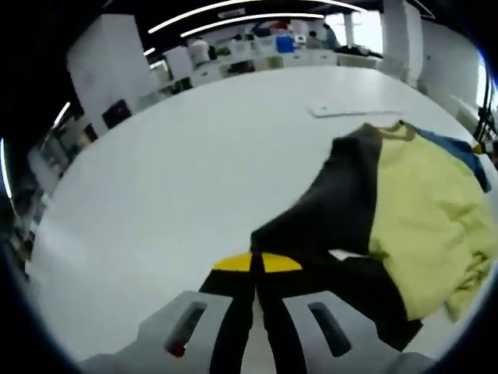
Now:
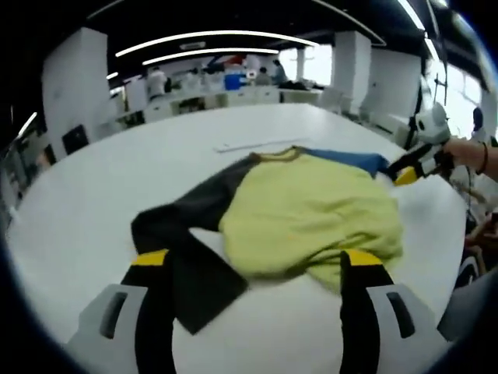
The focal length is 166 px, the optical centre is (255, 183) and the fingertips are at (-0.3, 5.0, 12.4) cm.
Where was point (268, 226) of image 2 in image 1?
[421, 241]
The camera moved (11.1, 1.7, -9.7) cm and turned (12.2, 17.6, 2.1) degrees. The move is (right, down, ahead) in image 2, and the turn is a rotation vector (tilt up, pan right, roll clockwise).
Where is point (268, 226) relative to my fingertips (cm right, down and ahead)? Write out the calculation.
Match in image 1: (421, 241)
Lens distortion: too large to triangulate
Depth by eye: about 21.6 cm
Right of the camera: about 1.8 cm
Down from the camera: about 5.8 cm
From the fingertips = (right, down, depth) - fingertips = (1.8, 5.8, 21.6) - (-0.3, 5.0, 12.4) = (2.1, 0.8, 9.2) cm
Between the fingers? no
